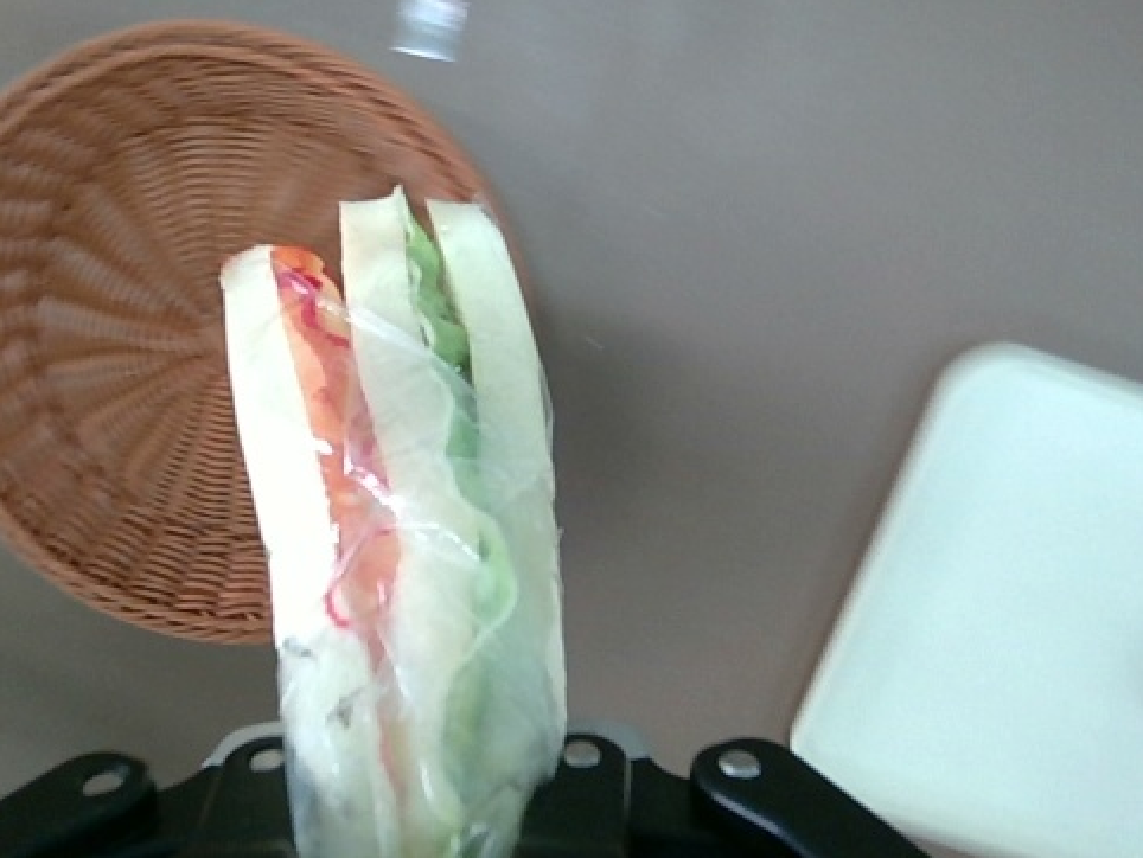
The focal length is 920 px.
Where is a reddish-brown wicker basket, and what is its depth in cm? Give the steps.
Position in the image: (167, 148)
Edge pixels: (28, 560), (286, 37)
Apparent size = sqrt((286 - 28)^2 + (560 - 37)^2) = 583 px
True size: about 28.0 cm
Distance = focal length * true size / apparent size = 920 * 28.0 / 583 = 44.2 cm
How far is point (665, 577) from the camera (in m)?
0.492
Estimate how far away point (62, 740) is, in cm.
53.0
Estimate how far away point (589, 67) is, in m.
0.446
